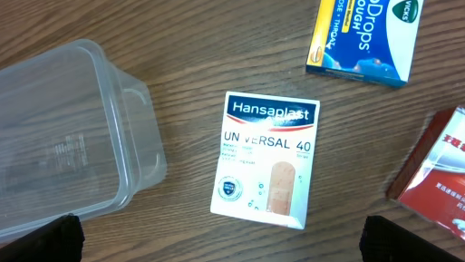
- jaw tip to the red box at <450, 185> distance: 21.3cm
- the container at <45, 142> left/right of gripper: left
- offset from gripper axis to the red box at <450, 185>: right by 17.4cm, then down by 6.0cm
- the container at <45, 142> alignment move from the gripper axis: left by 20.2cm, then down by 9.0cm
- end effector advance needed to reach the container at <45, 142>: 22.9cm
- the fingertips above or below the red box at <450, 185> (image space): below
